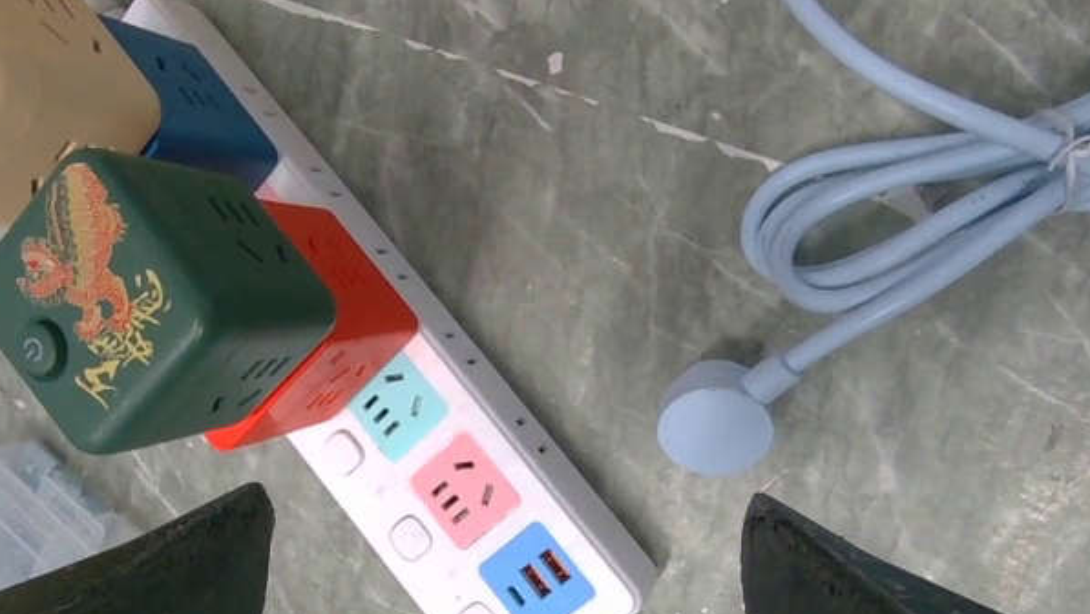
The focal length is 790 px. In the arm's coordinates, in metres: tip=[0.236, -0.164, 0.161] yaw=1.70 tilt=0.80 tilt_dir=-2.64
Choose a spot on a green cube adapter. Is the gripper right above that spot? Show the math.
Green cube adapter: at (150, 300)
Going straight down, the gripper lands at: (667, 398)
Gap right in the image ≈ -0.088 m
Gap up in the image ≈ 0.037 m
Image right, in the arm's axes = (cos(yaw), sin(yaw)) = (cos(1.70), sin(1.70)) = (-0.129, 0.992)
Image up, in the arm's axes = (-sin(yaw), cos(yaw)) = (-0.992, -0.129)
Move = gap right * image right + gap up * image up = -0.088 * (-0.129, 0.992) + 0.037 * (-0.992, -0.129) = (-0.025, -0.092) m
Target = tip + move = (0.236, -0.164) + (-0.025, -0.092) = (0.211, -0.256) m
Length of the move = sqrt((-0.025)^2 + (-0.092)^2) = 0.095 m
Lined up (within 0.02 m)? 0.095 >= 0.02, so no
